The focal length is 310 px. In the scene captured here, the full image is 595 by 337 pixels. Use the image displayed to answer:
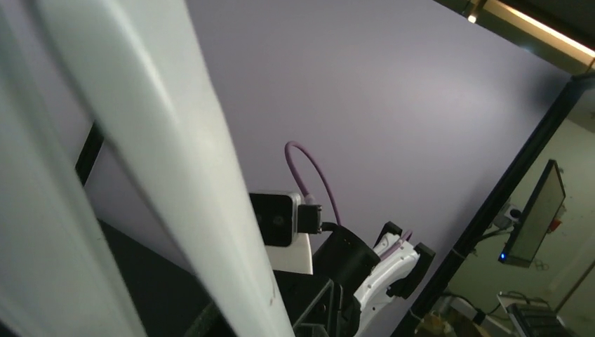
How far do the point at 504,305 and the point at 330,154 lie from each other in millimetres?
515

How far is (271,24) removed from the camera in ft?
2.607

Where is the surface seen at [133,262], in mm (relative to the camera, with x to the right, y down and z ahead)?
(-421, 234, 768)

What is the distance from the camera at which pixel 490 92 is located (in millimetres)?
749

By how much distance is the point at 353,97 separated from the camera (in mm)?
787

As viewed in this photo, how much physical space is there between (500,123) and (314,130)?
46.3 centimetres

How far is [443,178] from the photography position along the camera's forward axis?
0.781 metres

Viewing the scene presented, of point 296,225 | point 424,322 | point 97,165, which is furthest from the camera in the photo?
point 97,165

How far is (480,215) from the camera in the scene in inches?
30.34

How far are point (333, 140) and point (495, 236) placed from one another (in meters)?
0.483

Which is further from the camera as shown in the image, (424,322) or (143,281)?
(424,322)

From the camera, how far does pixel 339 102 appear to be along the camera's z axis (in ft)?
2.600

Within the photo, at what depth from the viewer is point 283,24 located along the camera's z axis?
791mm

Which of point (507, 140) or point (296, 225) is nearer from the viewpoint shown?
point (296, 225)

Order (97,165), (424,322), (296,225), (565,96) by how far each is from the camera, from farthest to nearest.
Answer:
(97,165) → (424,322) → (565,96) → (296,225)

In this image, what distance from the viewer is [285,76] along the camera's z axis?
0.802m

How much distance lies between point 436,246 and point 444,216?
0.082 m

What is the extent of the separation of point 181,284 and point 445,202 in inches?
28.09

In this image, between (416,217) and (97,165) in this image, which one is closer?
(416,217)

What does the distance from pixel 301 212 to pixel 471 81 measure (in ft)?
2.341

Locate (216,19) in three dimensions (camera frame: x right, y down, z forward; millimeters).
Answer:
(-223, -402, 809)

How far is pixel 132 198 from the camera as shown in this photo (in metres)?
0.887

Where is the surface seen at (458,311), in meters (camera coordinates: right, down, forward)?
(0.414, 0.368, 0.792)
